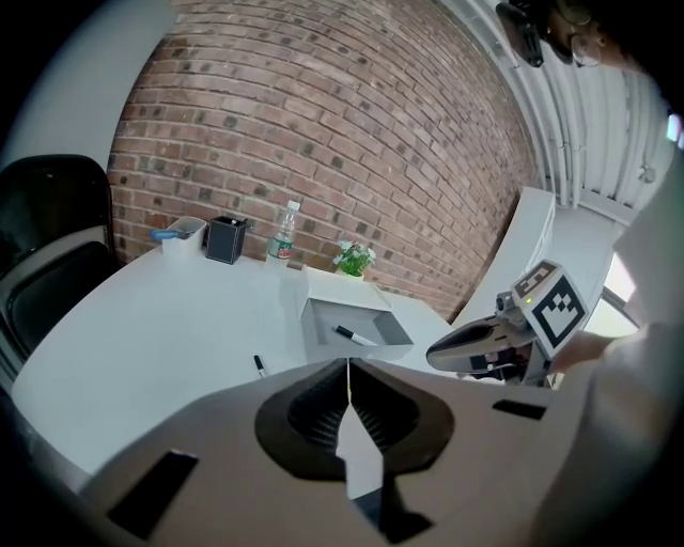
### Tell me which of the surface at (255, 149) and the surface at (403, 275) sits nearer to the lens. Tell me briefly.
The surface at (255, 149).

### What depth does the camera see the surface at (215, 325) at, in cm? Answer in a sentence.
It's roughly 23.6 cm from the lens.

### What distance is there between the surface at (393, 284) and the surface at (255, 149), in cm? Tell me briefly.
Somewhere around 81.0 cm.

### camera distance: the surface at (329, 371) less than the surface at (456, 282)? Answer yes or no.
yes

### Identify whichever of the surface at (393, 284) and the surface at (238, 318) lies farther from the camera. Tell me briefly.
Probably the surface at (393, 284).

